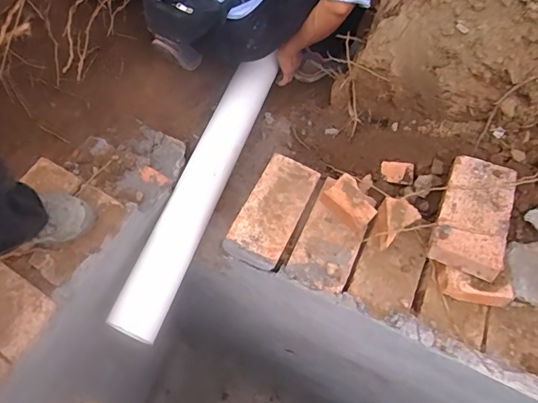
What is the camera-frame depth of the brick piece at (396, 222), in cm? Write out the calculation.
Edges: (379, 247), (419, 212)
Real span parallel to the image plane ≈ 10.6 cm
Apparent span = √((419 − 379)² + (247 − 212)²) = 53 px
Focal length ≈ 450 px
Distance from the camera = focal length × real span / apparent span = 450 × 10.6 / 53 = 90.0 cm
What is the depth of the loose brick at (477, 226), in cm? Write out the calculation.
Edges: (495, 164), (463, 271)
Real span parallel to the image plane ≈ 21.0 cm
Apparent span = √((495 − 463)² + (271 − 164)²) = 112 px
Distance from the camera = focal length × real span / apparent span = 450 × 21.0 / 112 = 84.4 cm
